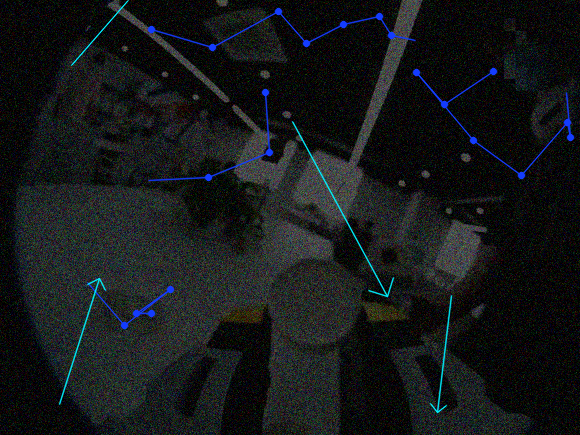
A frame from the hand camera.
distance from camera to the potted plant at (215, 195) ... 0.59 metres
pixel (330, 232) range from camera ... 3.26 metres
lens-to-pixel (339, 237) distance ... 3.30 metres
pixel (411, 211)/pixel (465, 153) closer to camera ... pixel (465, 153)
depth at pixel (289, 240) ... 1.28 metres
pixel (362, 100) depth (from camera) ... 2.61 metres
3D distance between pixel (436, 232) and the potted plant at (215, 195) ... 5.31 metres
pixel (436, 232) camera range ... 4.37 metres
